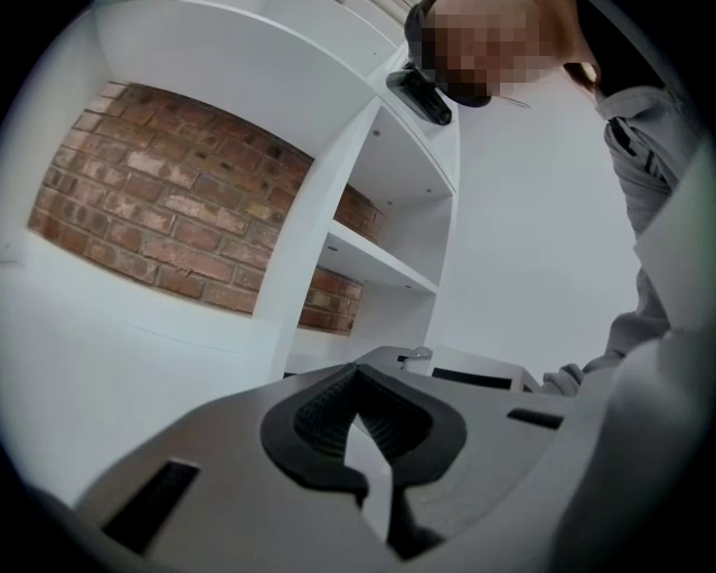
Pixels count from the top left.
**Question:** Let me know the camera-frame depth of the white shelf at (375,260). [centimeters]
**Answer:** Around 21.9 cm.

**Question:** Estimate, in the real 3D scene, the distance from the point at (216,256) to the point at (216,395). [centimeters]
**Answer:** Around 32.1 cm.

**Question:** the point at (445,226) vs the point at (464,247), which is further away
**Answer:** The point at (464,247).

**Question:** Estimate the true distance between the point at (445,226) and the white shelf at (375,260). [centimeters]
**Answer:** Around 25.1 cm.

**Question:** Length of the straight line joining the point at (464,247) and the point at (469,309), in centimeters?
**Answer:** Around 27.1 cm.

